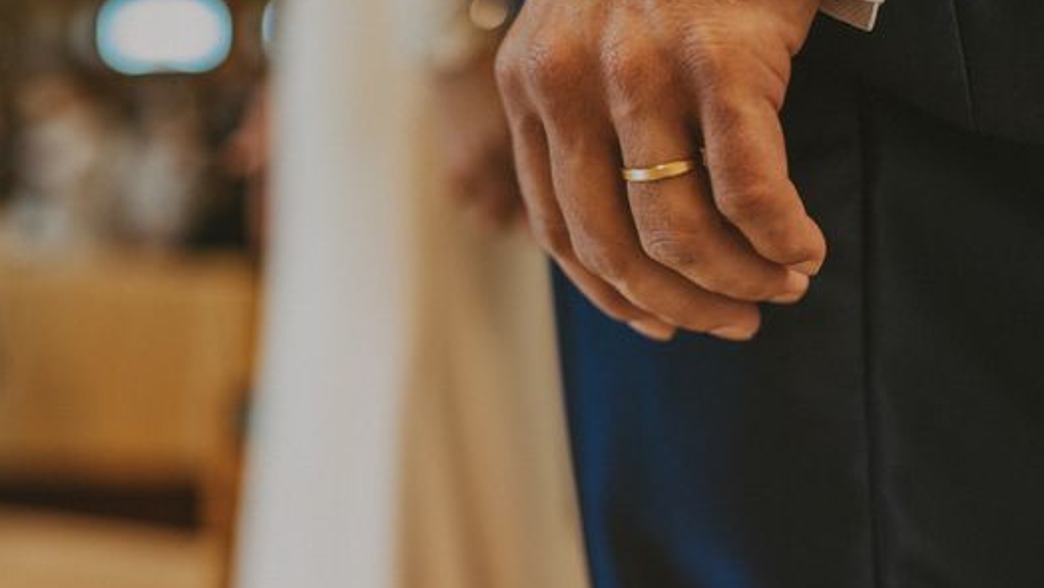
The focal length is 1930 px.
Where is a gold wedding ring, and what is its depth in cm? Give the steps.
Location: (660, 170)
Edges: (622, 176), (698, 164)
Size in pixels = sqrt((698 - 622)^2 + (176 - 164)^2) = 77 px
Physical size: about 2.1 cm
Depth = focal length * physical size / size in pixels = 1930 * 2.1 / 77 = 52.6 cm
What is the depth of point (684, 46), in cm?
52.2
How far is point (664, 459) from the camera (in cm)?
58.6
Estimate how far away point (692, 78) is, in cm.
52.1
